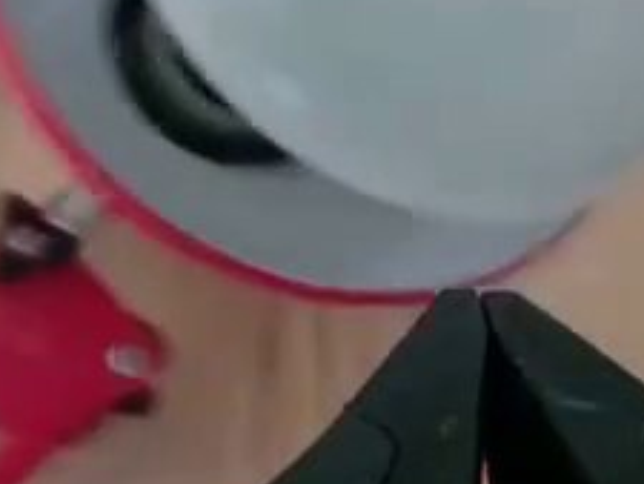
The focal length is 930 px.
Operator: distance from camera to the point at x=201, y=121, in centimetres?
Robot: 18.9cm
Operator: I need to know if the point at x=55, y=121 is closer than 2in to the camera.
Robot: No
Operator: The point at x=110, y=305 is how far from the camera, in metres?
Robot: 0.196m
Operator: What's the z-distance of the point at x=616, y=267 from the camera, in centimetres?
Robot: 26.9cm
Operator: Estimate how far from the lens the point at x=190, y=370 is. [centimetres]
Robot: 23.4cm
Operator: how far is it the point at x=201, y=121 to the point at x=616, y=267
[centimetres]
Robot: 14.1cm
